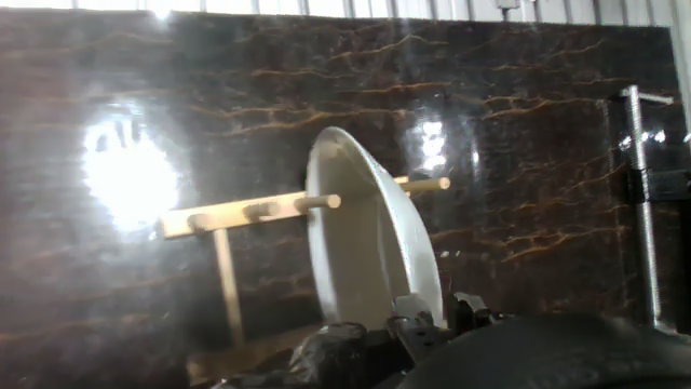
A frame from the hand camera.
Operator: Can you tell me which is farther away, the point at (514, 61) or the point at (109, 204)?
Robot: My answer is the point at (514, 61).
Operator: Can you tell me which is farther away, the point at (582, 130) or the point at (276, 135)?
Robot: My answer is the point at (582, 130).
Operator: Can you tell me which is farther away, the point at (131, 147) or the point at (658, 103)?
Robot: My answer is the point at (658, 103).
